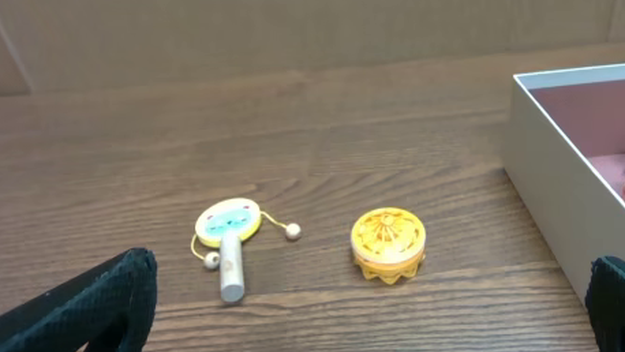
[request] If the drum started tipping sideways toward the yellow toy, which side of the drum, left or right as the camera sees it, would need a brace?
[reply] right
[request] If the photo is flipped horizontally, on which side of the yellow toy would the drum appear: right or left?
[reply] right
